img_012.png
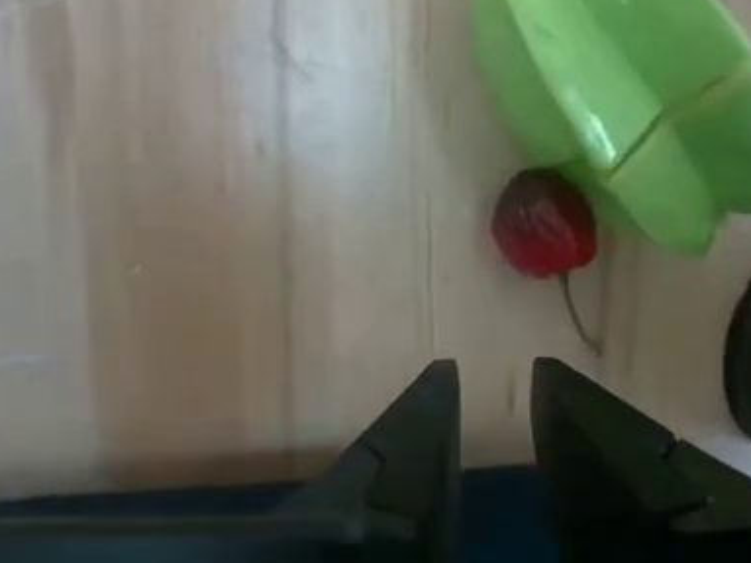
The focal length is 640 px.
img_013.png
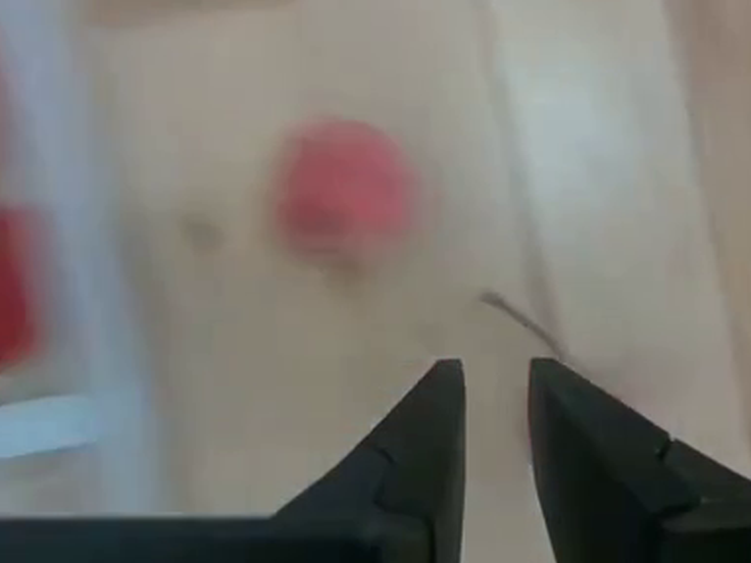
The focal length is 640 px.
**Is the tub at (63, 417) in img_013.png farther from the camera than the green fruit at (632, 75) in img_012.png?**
Yes.

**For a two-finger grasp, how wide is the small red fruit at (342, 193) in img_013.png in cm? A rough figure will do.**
3 cm.

